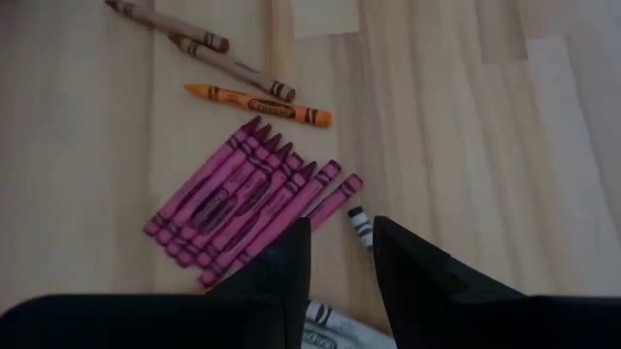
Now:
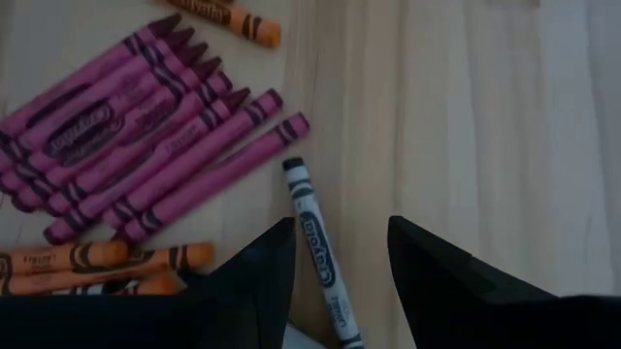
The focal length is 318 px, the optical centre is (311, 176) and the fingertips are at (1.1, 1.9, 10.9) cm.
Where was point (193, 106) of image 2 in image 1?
[280, 180]
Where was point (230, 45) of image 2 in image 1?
[297, 131]
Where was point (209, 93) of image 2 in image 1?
[289, 169]
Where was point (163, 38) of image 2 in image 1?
[251, 135]
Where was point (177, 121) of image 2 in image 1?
[271, 193]
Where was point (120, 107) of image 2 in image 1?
[232, 188]
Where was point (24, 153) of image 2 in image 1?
[178, 229]
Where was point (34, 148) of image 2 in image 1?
[183, 225]
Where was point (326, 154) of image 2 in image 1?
[378, 201]
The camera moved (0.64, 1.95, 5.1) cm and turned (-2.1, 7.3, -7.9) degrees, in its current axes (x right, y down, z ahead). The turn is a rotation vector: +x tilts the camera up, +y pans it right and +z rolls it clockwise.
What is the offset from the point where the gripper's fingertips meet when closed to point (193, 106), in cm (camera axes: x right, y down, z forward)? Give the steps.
Same point in image 1: (280, 180)
Lens distortion: small
Without the rotation = (280, 180) rotated by (2.1, -7.3, 7.9) degrees = (239, 161)
Shift in y = 161 - 106 = 55 px
Pixels from centre = 161 - 176 = -15 px
Depth = (focal length × move down - pixels from centre × move ahead) / shift = (318 × 1.95 - (-15) × 5.1) / 55 = (620.1 - (-76.5)) / 55 = 696.6 / 55 = 12.7 cm
Right of the camera = (x - centre x) × depth / focal length = (193 - 311) × 12.7 / 318 = -4.7 cm
Down from the camera = (y - centre y) × depth / focal length = (106 - 176) × 12.7 / 318 = -2.8 cm
Offset = (right, down, depth) - fingertips = (-4.7, -2.8, 12.7) - (1.1, 1.9, 10.9) = (-5.8, -4.7, 1.8) cm
If I closed now, would that point be between the fingertips? no
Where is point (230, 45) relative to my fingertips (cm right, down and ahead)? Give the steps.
Same point in image 1: (297, 131)
Lens distortion: small
Without the rotation = (297, 131) rotated by (2.1, -7.3, 7.9) degrees = (263, 114)
Shift in y = 114 - 45 = 69 px
Pixels from centre = 114 - 176 = -62 px
Depth = (focal length × move down - pixels from centre × move ahead) / shift = (318 × 1.95 - (-62) × 5.1) / 69 = (620.1 - (-316.2)) / 69 = 936.3 / 69 = 13.6 cm
Right of the camera = (x - centre x) × depth / focal length = (230 - 311) × 13.6 / 318 = -3.5 cm
Down from the camera = (y - centre y) × depth / focal length = (45 - 176) × 13.6 / 318 = -5.6 cm
Offset = (right, down, depth) - fingertips = (-3.5, -5.6, 13.6) - (1.1, 1.9, 10.9) = (-4.6, -7.5, 2.7) cm
If I closed now, would that point be between the fingertips? no
